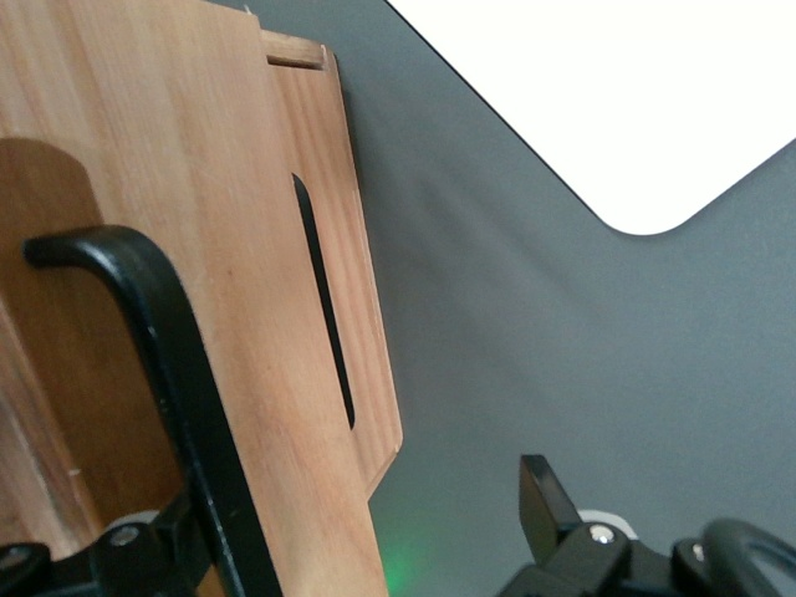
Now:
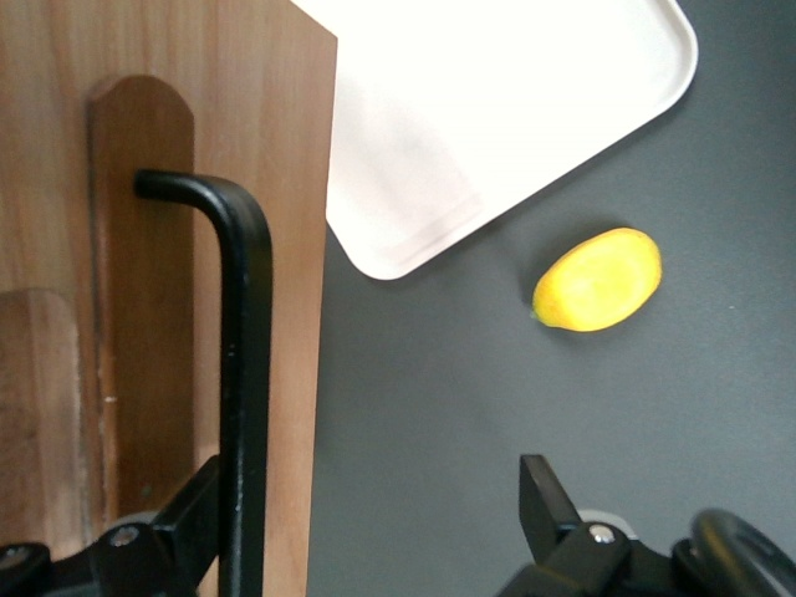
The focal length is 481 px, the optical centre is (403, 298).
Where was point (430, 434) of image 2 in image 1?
[728, 403]
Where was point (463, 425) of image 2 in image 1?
[776, 387]
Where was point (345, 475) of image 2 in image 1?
[613, 464]
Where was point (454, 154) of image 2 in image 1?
[739, 46]
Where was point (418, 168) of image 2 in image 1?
[682, 80]
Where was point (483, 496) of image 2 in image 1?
out of view
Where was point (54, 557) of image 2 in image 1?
on the gripper
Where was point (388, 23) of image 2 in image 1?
out of view
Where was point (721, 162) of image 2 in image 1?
out of view
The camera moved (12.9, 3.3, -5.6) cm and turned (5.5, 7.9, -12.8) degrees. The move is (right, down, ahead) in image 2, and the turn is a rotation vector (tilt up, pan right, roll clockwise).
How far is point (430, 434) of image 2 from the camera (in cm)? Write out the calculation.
Match in image 1: (728, 403)
Lens distortion: small
Corrected for the turn = (728, 403) rotated by (-5.5, -7.9, 12.8) degrees = (614, 502)
Shift in x = 614 - 430 = 184 px
Pixels from centre = 614 - 403 = 211 px
Depth = (focal length * move right - pixels from centre * move ahead) / shift = (481 * 12.9 - 211 * (-5.6)) / 184 = (6204.9 - (-1181.6)) / 184 = 7386.5 / 184 = 40.1 cm
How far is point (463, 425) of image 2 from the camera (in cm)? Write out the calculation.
Match in image 1: (776, 387)
Lens distortion: small
Corrected for the turn = (776, 387) rotated by (-5.5, -7.9, 12.8) degrees = (658, 495)
Shift in x = 658 - 463 = 195 px
Pixels from centre = 658 - 403 = 255 px
Depth = (focal length * move right - pixels from centre * move ahead) / shift = (481 * 12.9 - 255 * (-5.6)) / 195 = (6204.9 - (-1428)) / 195 = 7632.9 / 195 = 39.1 cm
